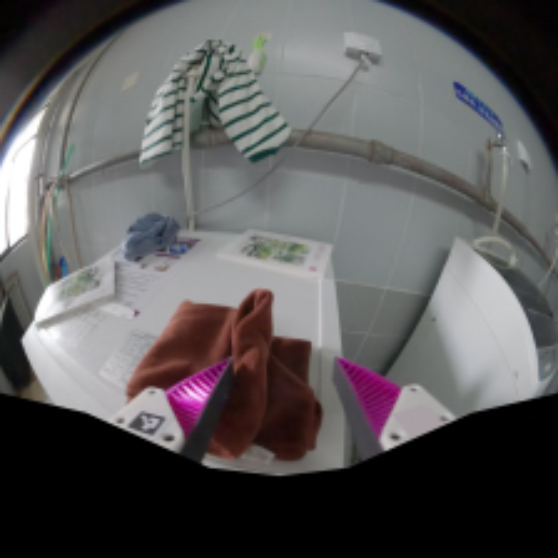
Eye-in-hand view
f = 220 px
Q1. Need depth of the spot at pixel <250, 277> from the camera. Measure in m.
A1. 0.415 meters, roughly.

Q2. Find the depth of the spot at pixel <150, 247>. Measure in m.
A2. Close to 0.475 meters.

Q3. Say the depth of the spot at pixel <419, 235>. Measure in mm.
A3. Roughly 546 millimeters.

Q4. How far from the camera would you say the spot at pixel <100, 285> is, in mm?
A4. That's 330 millimeters.

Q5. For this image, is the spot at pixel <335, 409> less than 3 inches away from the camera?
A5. no

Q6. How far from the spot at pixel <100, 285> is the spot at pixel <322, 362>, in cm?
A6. About 43.4 centimeters.

